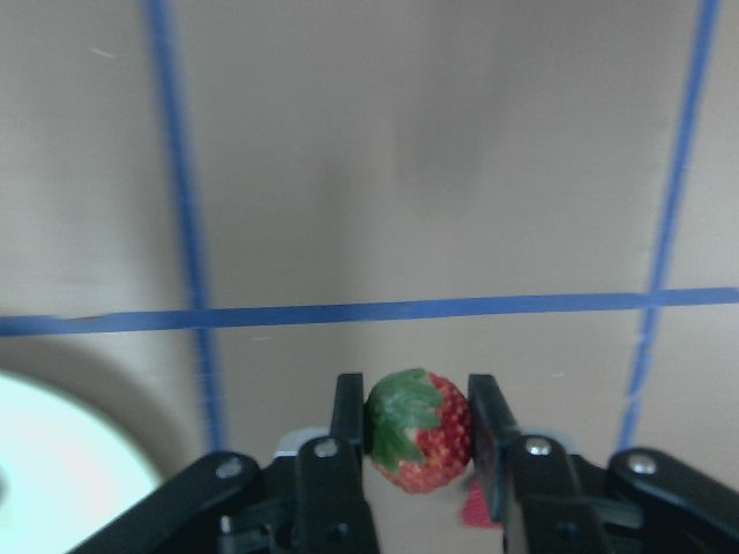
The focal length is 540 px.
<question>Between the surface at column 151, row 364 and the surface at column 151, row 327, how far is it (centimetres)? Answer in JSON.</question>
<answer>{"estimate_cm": 2.0}</answer>
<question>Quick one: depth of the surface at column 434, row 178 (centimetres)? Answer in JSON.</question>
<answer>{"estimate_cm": 24.8}</answer>
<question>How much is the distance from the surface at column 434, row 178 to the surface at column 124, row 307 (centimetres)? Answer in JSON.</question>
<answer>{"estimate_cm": 15.4}</answer>
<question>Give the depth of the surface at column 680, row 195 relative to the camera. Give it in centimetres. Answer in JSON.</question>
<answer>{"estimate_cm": 27.3}</answer>
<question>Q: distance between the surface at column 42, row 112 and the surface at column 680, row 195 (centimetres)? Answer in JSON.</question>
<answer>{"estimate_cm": 29.4}</answer>
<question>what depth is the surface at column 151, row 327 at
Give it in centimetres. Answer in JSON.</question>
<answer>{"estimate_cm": 25.2}</answer>
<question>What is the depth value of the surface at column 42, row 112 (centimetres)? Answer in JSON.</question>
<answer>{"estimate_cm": 21.3}</answer>
